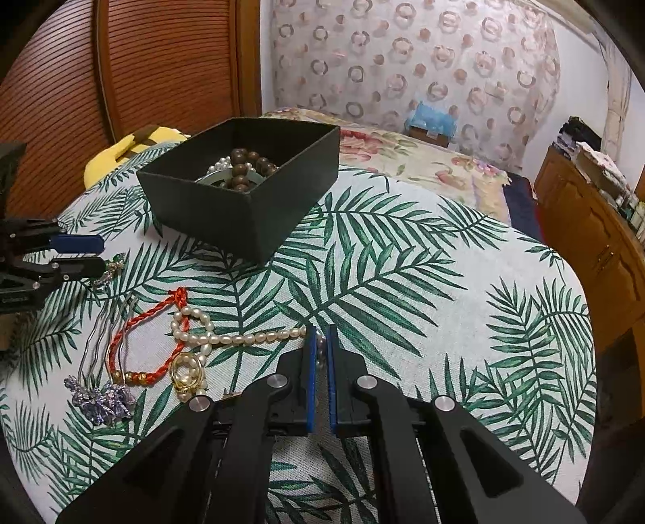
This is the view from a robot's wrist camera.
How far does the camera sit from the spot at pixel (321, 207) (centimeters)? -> approx. 20.3 cm
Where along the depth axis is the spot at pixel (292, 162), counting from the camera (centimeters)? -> approx. 14.1 cm
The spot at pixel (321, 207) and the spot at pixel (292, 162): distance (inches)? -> approx. 2.6 in
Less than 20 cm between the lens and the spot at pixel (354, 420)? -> yes
